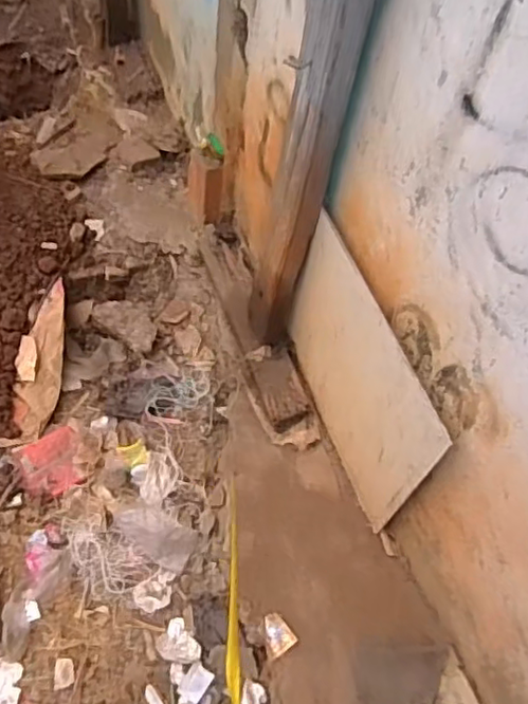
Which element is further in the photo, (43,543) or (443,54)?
(43,543)

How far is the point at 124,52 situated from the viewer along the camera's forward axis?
2.58 metres

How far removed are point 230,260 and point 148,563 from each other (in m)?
0.89

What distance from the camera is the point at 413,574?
1.49 meters

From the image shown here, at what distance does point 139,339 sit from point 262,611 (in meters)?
0.83

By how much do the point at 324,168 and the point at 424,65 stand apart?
308 mm

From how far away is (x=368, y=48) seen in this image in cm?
115.0

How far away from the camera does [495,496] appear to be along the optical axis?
3.650 ft

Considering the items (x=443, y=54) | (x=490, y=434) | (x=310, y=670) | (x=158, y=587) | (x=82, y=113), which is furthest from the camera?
(x=82, y=113)

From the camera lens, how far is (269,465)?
1.65m

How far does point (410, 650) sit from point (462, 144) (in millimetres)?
1020

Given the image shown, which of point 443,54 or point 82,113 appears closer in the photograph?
point 443,54

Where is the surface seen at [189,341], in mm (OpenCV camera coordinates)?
(-214, -27, 1907)

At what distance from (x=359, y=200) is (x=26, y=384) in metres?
1.01

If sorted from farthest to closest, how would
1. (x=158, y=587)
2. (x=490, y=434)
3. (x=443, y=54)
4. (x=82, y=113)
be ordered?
(x=82, y=113) → (x=158, y=587) → (x=490, y=434) → (x=443, y=54)

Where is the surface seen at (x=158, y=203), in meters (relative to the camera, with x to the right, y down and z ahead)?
(-0.340, -0.473, 2.154)

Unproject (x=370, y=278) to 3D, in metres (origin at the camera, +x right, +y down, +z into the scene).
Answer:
(0.213, -0.144, 1.339)

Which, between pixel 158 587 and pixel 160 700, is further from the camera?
pixel 158 587

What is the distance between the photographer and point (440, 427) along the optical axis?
1145 millimetres

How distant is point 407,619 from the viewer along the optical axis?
1.51m

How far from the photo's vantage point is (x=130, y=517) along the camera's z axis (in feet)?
5.24

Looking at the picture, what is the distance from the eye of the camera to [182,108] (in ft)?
7.52

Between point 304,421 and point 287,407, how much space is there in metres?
0.06
